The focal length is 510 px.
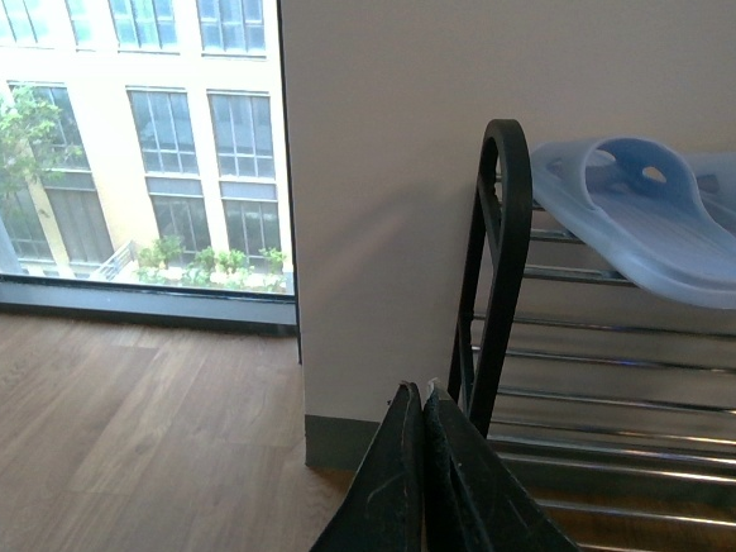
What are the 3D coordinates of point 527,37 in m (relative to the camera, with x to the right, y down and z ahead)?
(0.139, -0.207, 0.440)

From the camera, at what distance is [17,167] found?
1.060 m

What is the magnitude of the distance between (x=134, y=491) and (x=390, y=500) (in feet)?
2.616

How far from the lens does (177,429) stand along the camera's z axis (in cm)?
82.5

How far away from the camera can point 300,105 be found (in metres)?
0.486

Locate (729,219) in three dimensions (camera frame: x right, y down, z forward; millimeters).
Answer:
(255, -40, 352)

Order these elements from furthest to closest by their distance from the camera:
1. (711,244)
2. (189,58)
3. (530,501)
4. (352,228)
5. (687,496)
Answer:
1. (189,58)
2. (687,496)
3. (352,228)
4. (711,244)
5. (530,501)

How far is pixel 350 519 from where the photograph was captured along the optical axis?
62 millimetres

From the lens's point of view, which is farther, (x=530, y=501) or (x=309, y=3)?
(x=309, y=3)

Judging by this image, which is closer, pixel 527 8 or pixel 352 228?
pixel 527 8

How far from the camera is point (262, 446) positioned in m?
0.800

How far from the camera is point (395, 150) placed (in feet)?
1.638

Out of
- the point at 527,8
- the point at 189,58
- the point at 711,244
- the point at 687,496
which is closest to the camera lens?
the point at 711,244

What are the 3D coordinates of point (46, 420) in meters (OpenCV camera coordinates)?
(-0.539, 0.243, 0.836)

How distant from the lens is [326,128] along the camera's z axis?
495 mm

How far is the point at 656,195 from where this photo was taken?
14.59 inches

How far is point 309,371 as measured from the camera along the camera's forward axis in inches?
26.12

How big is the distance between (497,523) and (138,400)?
3.074 feet

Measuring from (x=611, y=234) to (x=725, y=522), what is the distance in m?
0.632

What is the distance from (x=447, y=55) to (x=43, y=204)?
101.8cm

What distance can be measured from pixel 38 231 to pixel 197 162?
1.420ft

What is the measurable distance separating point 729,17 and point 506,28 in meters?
0.183

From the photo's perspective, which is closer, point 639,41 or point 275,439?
point 639,41
